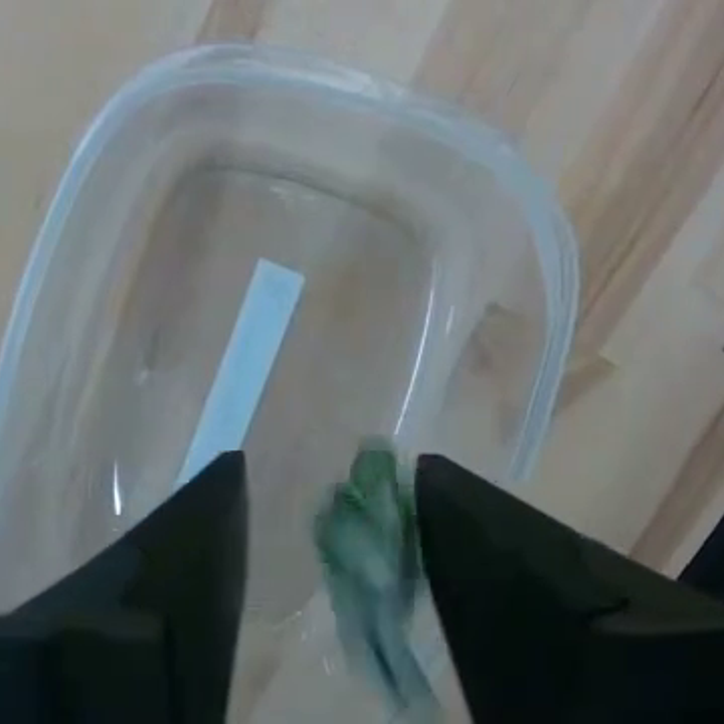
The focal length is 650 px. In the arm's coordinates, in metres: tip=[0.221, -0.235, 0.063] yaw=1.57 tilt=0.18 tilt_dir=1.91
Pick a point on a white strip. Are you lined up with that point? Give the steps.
White strip: pixel (276, 284)
Spot straight below the gripper: (270, 368)
Error right in the picture ~ 0.002 m
Error up in the picture ~ 0.023 m
Picture right, in the arm's axes = (cos(yaw), sin(yaw)) = (cos(1.57), sin(1.57)) = (0.001, 1.000)
Picture up, in the arm's axes = (-sin(yaw), cos(yaw)) = (-1.000, 0.001)
Move = error right * picture right + error up * picture up = 0.002 * (0.001, 1.000) + 0.023 * (-1.000, 0.001) = (-0.023, 0.002) m
Target = tip + move = (0.221, -0.235) + (-0.023, 0.002) = (0.198, -0.233) m
Distance to move = sqrt((-0.023)**2 + 0.002**2) = 0.023 m
Lined up (within 0.02 m)? 0.023 >= 0.02, so no
